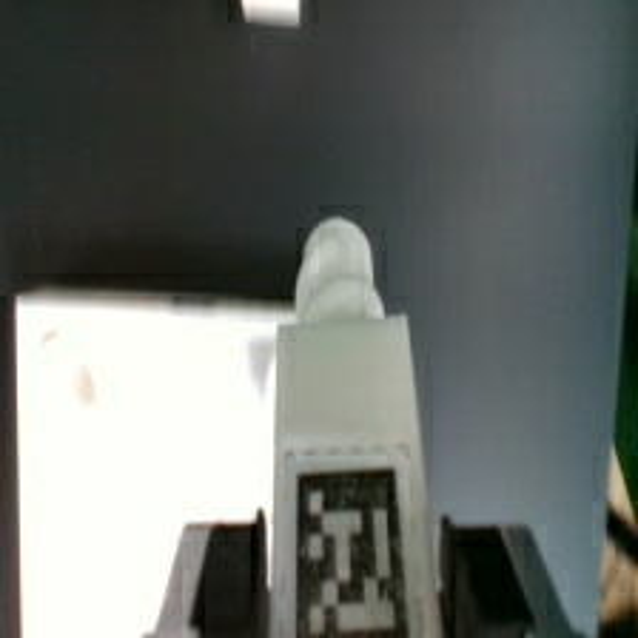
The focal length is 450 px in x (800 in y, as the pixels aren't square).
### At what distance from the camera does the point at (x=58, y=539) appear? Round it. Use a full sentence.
From where the picture was taken, the point at (x=58, y=539) is about 0.25 m away.

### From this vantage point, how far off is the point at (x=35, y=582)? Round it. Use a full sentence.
The point at (x=35, y=582) appears at a camera distance of 0.25 m.

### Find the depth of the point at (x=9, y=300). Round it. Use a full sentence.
Along the camera's viewing axis, the point at (x=9, y=300) is 0.25 m out.

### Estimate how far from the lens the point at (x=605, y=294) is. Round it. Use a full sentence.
The point at (x=605, y=294) is at a depth of 0.27 m.

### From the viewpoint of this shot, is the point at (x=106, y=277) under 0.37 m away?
Yes.

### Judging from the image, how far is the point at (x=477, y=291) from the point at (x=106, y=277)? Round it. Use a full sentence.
The point at (x=106, y=277) lies at a distance from the point at (x=477, y=291) of about 0.21 m.

